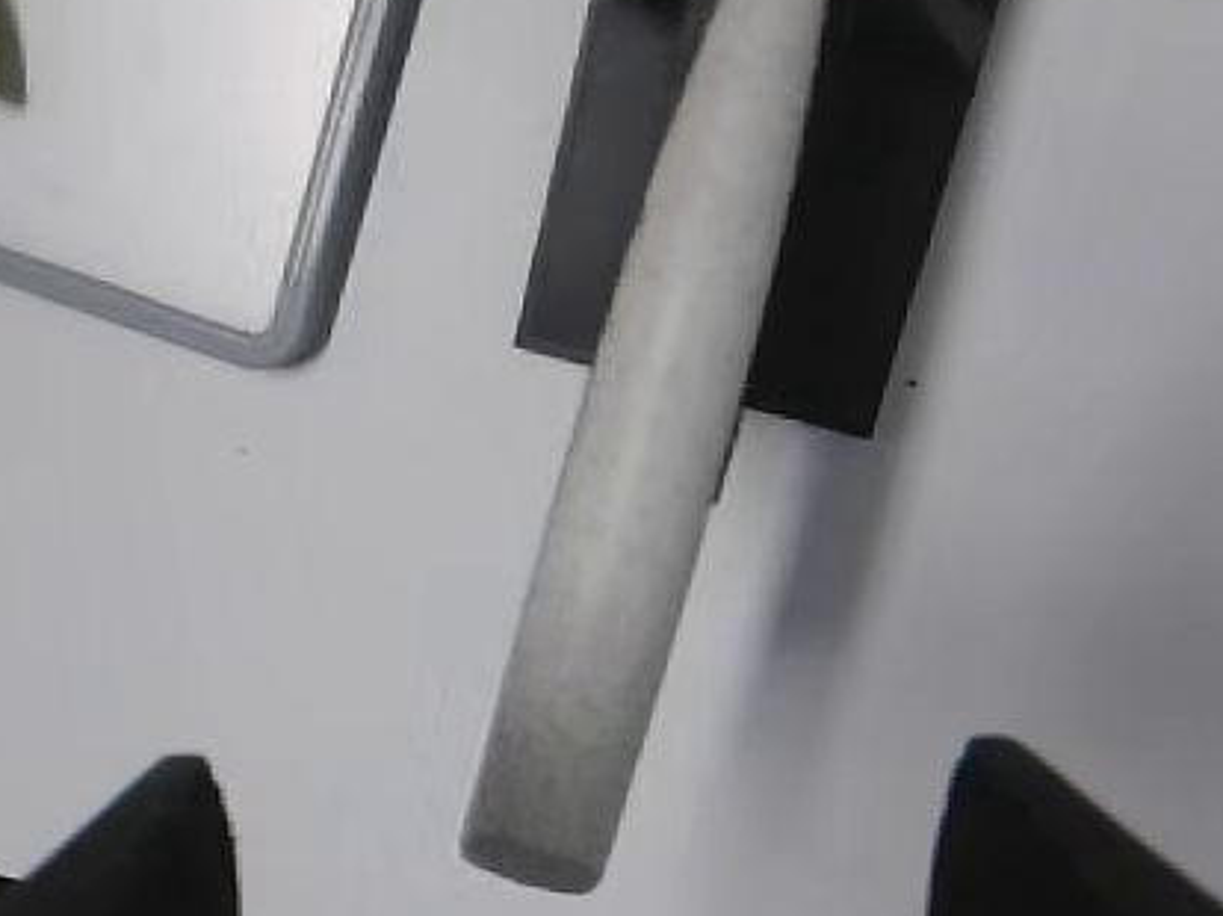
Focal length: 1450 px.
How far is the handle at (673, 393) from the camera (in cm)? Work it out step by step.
Physical size ≈ 1.7 cm
Edges: (594, 371), (736, 412)
Size in pixels = √((736 - 594)² + (412 - 371)²) = 148 px
Distance = focal length × physical size / size in pixels = 1450 × 1.7 / 148 = 16.7 cm
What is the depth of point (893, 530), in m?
0.312
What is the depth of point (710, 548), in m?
0.317
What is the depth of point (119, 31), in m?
0.297
